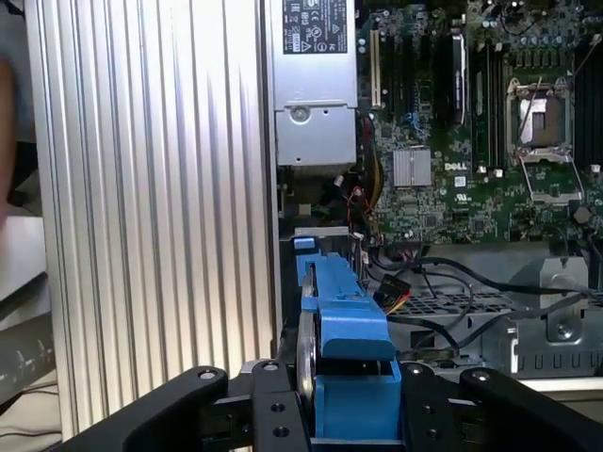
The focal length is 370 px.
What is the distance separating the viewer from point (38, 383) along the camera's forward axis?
0.510 metres

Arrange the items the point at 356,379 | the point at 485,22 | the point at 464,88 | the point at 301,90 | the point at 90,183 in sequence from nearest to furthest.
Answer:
the point at 356,379 → the point at 301,90 → the point at 464,88 → the point at 485,22 → the point at 90,183

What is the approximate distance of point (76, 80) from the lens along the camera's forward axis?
45.2cm

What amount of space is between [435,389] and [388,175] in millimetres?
369

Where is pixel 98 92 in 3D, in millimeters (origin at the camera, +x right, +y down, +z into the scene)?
(-254, -168, 454)

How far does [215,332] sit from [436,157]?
0.348 metres

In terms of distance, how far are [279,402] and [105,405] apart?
1.634 feet

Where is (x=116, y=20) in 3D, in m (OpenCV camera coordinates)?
(-0.228, -0.254, 0.446)

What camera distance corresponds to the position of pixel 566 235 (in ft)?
1.469

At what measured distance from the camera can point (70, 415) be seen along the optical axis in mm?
473

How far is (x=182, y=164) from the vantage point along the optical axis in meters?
0.460

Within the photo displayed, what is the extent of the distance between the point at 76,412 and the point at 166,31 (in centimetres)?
49.7

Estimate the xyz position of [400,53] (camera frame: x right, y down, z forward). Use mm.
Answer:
(114, -205, 430)

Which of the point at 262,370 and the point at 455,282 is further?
the point at 455,282

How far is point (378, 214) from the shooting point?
0.442 m

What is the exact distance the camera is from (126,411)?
0.267 feet

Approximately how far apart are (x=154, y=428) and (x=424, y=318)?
1.085 feet

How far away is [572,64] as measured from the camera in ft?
1.422

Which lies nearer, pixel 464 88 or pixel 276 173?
pixel 276 173

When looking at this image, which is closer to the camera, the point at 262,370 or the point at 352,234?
the point at 262,370

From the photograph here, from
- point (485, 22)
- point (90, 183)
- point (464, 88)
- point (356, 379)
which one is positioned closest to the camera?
point (356, 379)

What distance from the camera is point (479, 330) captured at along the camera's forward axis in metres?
0.358

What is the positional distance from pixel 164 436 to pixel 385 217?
38.8cm
